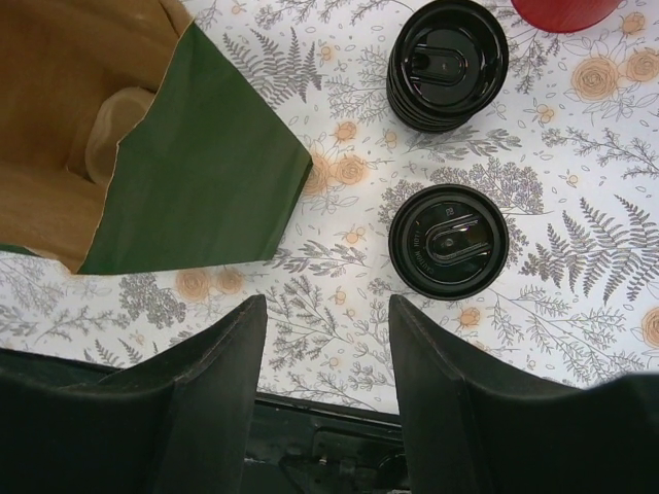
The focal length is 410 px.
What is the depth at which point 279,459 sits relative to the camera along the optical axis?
0.43 metres

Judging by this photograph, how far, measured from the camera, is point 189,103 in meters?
0.17

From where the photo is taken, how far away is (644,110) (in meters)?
0.36

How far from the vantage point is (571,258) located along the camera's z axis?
1.243ft

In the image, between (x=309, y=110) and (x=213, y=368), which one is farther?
(x=309, y=110)

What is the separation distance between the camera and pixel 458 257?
29.4 centimetres

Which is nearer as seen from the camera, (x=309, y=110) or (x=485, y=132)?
(x=485, y=132)

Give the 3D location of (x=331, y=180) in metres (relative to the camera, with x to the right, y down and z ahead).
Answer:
(0.001, -0.072, 0.410)

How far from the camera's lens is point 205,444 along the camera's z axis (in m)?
0.08

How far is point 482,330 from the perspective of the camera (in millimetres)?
395

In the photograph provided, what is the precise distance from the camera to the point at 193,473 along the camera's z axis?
0.07m

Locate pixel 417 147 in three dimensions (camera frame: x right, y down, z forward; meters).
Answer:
(0.086, -0.102, 0.396)

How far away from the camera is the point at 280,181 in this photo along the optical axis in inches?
13.08

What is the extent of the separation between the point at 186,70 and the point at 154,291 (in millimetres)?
339

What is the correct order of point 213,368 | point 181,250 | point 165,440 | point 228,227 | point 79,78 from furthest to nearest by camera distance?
point 79,78 > point 228,227 > point 181,250 > point 213,368 > point 165,440

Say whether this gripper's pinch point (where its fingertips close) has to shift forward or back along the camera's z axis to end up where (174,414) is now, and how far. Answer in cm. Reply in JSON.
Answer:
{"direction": "back", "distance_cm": 8.5}

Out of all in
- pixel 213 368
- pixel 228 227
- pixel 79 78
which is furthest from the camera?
pixel 79 78

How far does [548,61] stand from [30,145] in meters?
0.47

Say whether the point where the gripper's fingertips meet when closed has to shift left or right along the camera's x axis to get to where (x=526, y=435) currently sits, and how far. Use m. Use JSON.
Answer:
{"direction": "right", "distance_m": 0.026}

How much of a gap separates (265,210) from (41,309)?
33.5 cm

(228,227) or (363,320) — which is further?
(363,320)

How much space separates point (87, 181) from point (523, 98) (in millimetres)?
425

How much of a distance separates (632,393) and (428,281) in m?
0.27

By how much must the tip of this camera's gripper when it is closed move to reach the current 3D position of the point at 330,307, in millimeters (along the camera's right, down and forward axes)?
(2, 38, 268)

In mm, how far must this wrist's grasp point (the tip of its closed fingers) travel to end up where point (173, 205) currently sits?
99

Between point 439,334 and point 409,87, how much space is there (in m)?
0.26

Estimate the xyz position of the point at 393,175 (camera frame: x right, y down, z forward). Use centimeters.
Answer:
(6.3, -7.5, 40.1)
